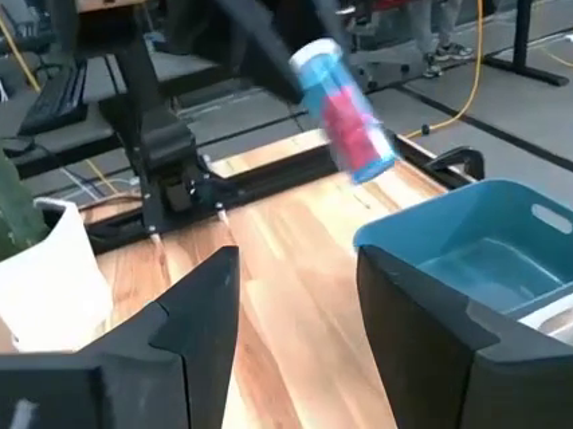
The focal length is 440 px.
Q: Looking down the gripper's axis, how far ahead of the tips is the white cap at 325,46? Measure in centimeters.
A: 11.5
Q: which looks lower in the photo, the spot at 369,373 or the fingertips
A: the spot at 369,373
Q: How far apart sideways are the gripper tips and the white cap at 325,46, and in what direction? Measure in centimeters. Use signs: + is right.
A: 1.8
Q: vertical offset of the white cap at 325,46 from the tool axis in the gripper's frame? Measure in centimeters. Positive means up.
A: 4.6
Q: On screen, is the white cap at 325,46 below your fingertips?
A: no
